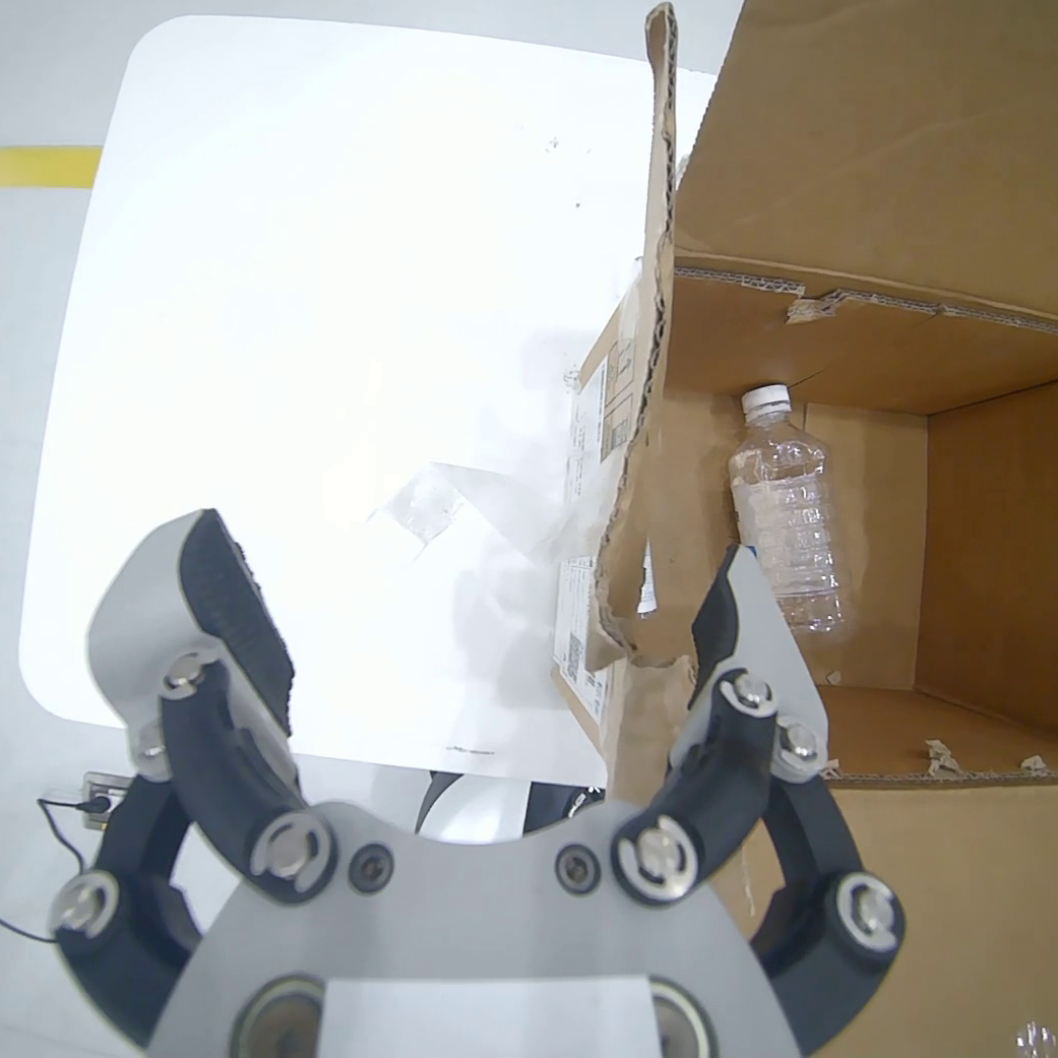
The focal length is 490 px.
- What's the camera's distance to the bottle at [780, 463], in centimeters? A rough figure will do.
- Roughly 33 centimeters from the viewpoint.
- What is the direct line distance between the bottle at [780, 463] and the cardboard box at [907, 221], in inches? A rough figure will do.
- Roughly 7 inches.
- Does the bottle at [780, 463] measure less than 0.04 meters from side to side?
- No.
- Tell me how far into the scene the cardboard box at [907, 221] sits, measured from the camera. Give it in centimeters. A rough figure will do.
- Close to 18 centimeters.
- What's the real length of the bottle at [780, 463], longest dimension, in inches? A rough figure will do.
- around 7 inches
